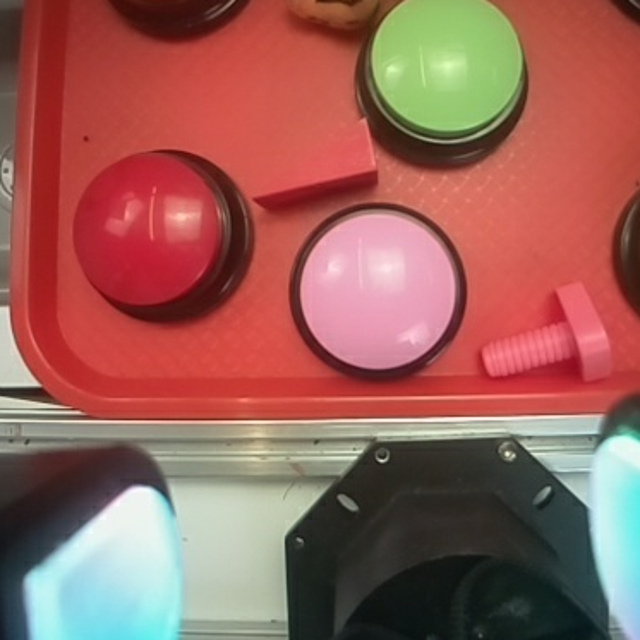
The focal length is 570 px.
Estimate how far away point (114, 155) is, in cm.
28.6
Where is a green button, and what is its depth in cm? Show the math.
Location: (446, 66)
Opposite edges: (376, 90), (516, 34)
Size in pixels = √((516 − 376)² + (90 − 34)²) = 151 px
Real size ≈ 7.1 cm
Depth = focal length × real size / size in pixels = 570 × 7.1 / 151 = 26.8 cm
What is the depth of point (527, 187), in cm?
29.3
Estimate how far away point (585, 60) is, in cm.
29.9
